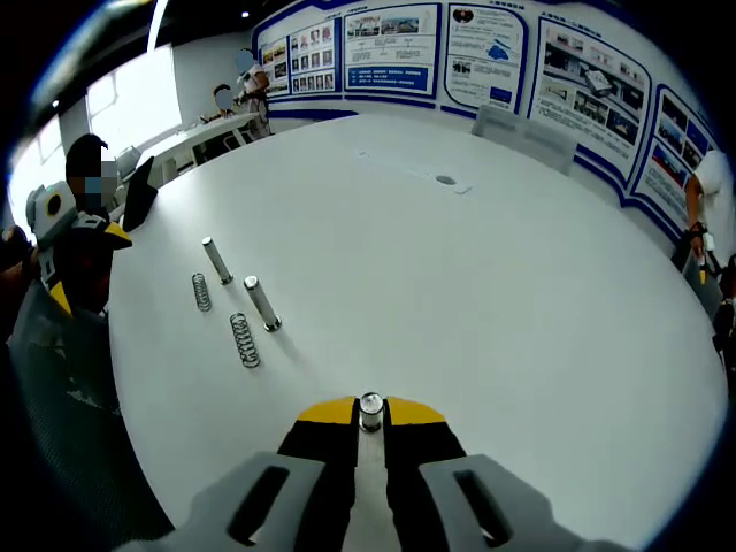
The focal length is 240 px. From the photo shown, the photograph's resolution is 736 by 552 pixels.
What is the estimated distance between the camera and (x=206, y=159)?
6.221 feet

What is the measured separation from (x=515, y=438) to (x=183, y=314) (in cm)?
33.4

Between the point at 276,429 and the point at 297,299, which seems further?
the point at 297,299

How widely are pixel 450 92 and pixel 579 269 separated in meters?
2.108

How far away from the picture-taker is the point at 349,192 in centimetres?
36.4

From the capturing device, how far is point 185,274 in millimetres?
245

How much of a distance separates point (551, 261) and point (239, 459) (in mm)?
408

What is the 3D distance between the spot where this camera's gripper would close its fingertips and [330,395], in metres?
0.055

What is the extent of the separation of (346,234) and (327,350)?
0.153 metres

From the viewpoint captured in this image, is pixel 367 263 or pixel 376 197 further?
pixel 376 197

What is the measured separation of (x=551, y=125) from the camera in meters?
1.158

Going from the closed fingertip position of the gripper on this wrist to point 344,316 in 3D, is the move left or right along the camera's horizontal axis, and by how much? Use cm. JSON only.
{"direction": "left", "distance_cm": 2.8}

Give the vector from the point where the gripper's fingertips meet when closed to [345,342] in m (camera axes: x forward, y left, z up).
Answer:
(0.069, 0.026, 0.014)

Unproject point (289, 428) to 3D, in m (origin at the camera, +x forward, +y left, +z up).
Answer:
(0.144, 0.059, -0.103)

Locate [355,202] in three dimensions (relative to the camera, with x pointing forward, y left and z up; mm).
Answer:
(343, 24, 119)

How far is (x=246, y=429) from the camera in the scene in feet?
0.456

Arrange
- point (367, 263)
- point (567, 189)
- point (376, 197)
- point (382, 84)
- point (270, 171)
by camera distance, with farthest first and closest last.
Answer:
point (382, 84) > point (567, 189) > point (270, 171) > point (376, 197) > point (367, 263)

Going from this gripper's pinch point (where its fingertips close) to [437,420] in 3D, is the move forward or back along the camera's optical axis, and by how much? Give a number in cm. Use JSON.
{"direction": "back", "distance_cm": 4.6}

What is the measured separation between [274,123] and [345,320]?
461.3 cm

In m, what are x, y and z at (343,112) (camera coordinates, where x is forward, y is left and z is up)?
(2.415, 0.354, 2.096)

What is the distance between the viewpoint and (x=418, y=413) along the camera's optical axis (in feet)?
0.283

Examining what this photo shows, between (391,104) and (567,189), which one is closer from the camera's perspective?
(567,189)

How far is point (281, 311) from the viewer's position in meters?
0.213

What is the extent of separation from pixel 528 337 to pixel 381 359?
14.3 cm

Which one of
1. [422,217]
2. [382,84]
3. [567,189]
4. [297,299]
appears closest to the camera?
[297,299]

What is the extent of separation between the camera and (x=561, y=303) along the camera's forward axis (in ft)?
0.729

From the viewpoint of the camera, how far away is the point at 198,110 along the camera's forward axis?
2533 mm
